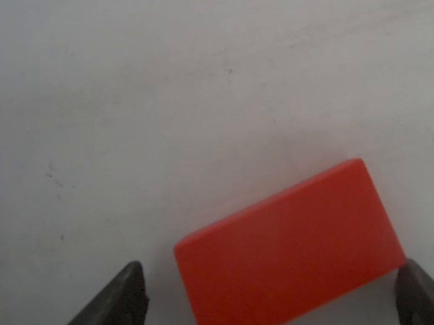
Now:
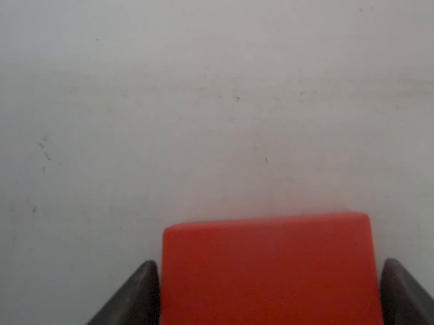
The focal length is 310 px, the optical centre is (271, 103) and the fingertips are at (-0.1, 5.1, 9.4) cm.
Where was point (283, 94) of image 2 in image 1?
[273, 53]
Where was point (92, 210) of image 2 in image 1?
[119, 221]
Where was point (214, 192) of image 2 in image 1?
[232, 167]
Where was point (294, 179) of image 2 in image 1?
[306, 132]
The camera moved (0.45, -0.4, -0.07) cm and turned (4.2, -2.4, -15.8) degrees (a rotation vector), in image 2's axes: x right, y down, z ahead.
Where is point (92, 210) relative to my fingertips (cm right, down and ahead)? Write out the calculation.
Same point in image 1: (119, 221)
Lens distortion: small, but non-square pixels can throw off triangulation
Estimated depth ~ 10.5 cm
Right of the camera ~ -6.1 cm
Down from the camera ~ 3.4 cm
Offset = (right, down, depth) - fingertips = (-6.1, 3.4, 10.5) - (-0.1, 5.1, 9.4) = (-6.0, -1.7, 1.1) cm
Would closing now pinch that exact spot? no
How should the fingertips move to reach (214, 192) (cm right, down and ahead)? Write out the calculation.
Same point in image 1: (232, 167)
Lens distortion: small, but non-square pixels can throw off triangulation
Estimated depth ~ 10.6 cm
Right of the camera ~ -2.0 cm
Down from the camera ~ 2.8 cm
Offset = (right, down, depth) - fingertips = (-2.0, 2.8, 10.6) - (-0.1, 5.1, 9.4) = (-1.9, -2.3, 1.2) cm
Would closing now pinch that exact spot? no
